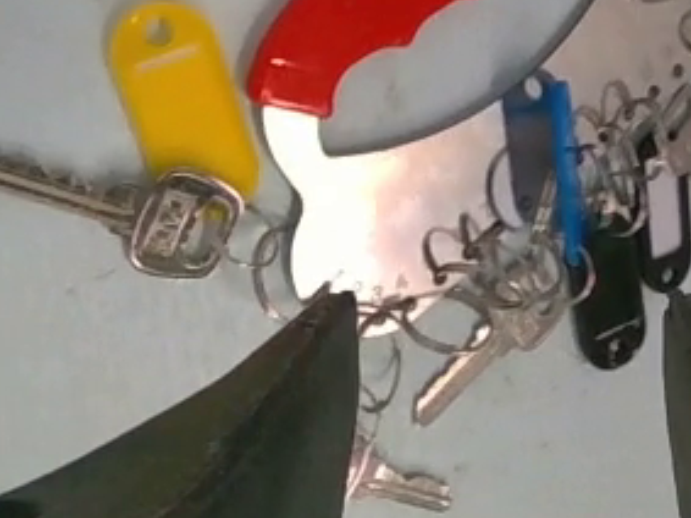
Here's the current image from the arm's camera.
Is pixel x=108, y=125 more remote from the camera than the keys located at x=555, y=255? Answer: No
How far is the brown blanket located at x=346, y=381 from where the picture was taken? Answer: No brown blanket in this image
